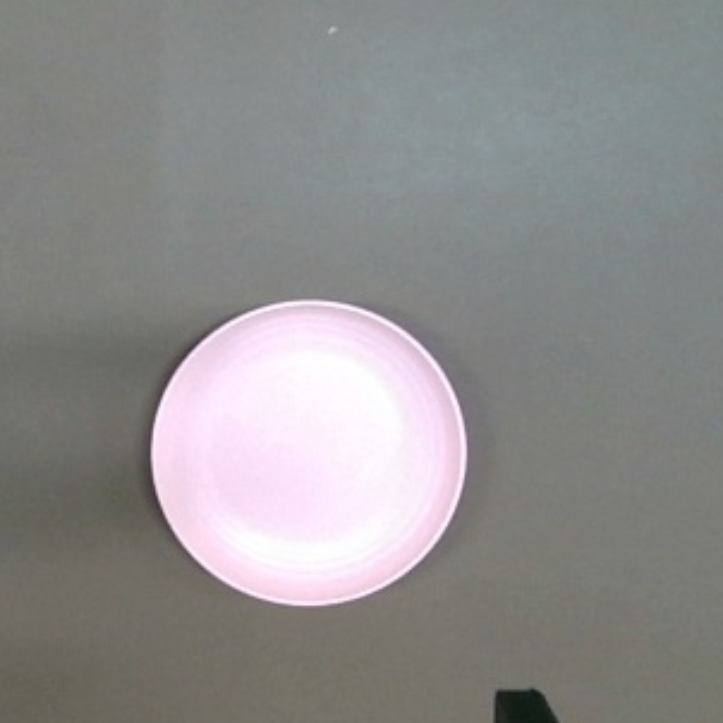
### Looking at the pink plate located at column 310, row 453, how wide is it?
My estimate is 20 cm.

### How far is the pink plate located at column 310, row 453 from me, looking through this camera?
59 cm from the camera.

